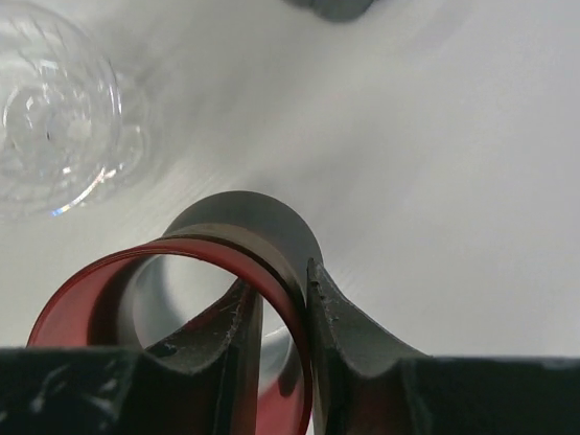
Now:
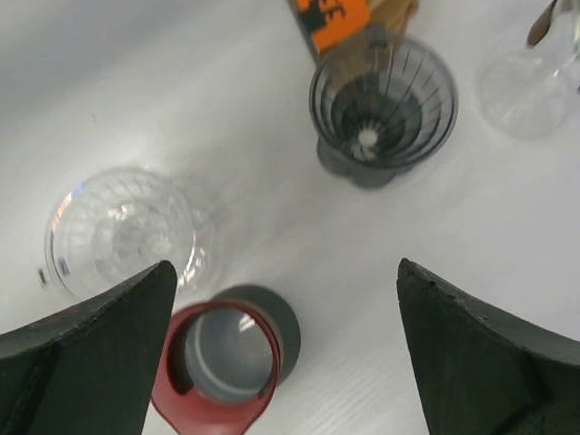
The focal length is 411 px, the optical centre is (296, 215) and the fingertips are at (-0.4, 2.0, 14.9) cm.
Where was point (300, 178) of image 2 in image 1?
[250, 14]
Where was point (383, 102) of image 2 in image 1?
out of view
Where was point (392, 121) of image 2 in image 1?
out of view
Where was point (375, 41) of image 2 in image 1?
out of view
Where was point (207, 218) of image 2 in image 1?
[134, 83]
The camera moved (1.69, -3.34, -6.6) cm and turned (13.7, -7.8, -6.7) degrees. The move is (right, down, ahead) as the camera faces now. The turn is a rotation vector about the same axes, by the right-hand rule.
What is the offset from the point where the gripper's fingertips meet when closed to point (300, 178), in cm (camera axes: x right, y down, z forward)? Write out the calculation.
Same point in image 1: (250, 14)
Lens distortion: small
Corrected for the turn = (250, 14) rotated by (-13.7, 7.8, 6.7) degrees = (324, 125)
Parallax in y = 125 − 178 = -53 px
Pixels from centre = 125 − 215 = -90 px
Depth = (focal length × move down − pixels from centre × move ahead) / parallax = (411 × (-3.34) − (-90) × (-6.6)) / (-53) = (-1372.74 − 594) / (-53) = -1966.74 / (-53) = 37.1 cm
Right of the camera = (x − centre x) × depth / focal length = (300 − 296) × 37.1 / 411 = 0.4 cm
Down from the camera = (y − centre y) × depth / focal length = (178 − 215) × 37.1 / 411 = -3.3 cm
From the fingertips = (right, down, depth) − fingertips = (0.4, -3.3, 37.1) − (-0.4, 2.0, 14.9) = (0.8, -5.3, 22.2) cm
Would the fingertips close on that exact spot? no
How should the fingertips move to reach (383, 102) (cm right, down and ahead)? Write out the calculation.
Same point in image 1: out of view, so can't triangulate
Estimated depth ≈ 34.6 cm
Right of the camera = (x − centre x) × depth / focal length = (383 − 296) × 34.6 / 411 = 7.3 cm
Down from the camera = (y − centre y) × depth / focal length = (102 − 215) × 34.6 / 411 = -9.5 cm
From the fingertips = (right, down, depth) − fingertips = (7.3, -9.5, 34.6) − (-0.4, 2.0, 14.9) = (7.7, -11.5, 19.7) cm
Would the fingertips close on that exact spot? no
